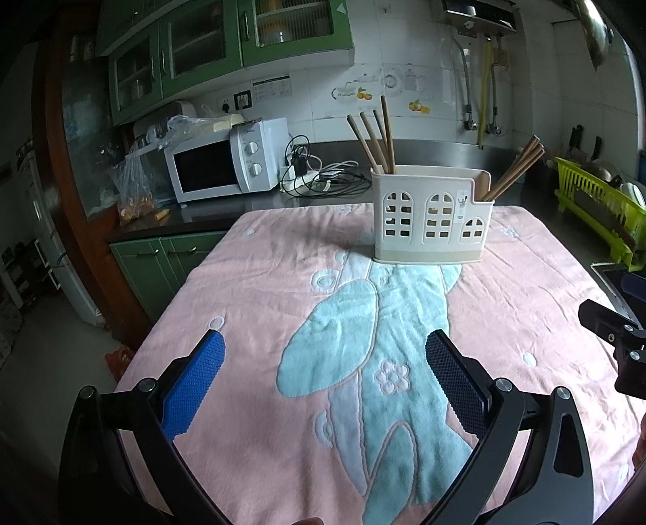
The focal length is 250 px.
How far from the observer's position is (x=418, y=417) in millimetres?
185

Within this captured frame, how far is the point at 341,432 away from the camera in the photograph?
18.4 centimetres

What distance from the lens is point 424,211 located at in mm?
330

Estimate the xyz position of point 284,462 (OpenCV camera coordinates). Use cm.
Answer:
(-3.5, 17.3, 16.0)

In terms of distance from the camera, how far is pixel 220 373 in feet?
0.80

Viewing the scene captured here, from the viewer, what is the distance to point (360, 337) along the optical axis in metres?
0.27

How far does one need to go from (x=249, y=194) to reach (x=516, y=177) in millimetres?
819

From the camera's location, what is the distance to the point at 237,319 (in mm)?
314

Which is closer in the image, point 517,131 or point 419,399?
point 419,399

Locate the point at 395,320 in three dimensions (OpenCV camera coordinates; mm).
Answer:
(84, 72, 289)

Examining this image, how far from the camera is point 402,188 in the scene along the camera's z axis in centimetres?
31.9

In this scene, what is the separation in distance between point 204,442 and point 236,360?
0.11 meters

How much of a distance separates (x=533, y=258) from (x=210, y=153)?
967mm

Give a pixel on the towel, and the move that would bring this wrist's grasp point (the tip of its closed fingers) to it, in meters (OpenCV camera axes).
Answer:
[283,283], offset (-0.064, -0.001, 0.241)

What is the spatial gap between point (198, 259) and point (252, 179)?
0.33 metres

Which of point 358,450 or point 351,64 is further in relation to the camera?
point 351,64

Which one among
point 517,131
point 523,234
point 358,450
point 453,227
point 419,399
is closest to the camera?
point 358,450

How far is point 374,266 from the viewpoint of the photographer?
15.24 inches
